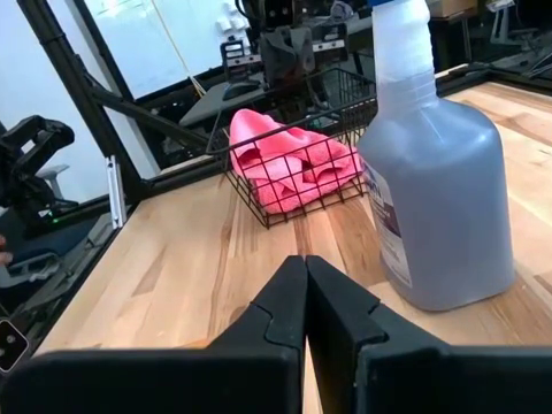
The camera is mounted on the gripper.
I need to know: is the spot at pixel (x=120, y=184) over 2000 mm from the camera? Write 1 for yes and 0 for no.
0
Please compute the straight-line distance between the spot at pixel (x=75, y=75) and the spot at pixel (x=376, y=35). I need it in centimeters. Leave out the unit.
59.8
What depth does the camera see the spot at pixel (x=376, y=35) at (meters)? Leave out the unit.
0.245
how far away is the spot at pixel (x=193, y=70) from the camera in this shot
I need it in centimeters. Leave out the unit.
324.1
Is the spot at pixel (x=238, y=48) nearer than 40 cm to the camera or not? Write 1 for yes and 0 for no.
0
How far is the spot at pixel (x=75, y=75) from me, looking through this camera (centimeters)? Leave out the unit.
65.4
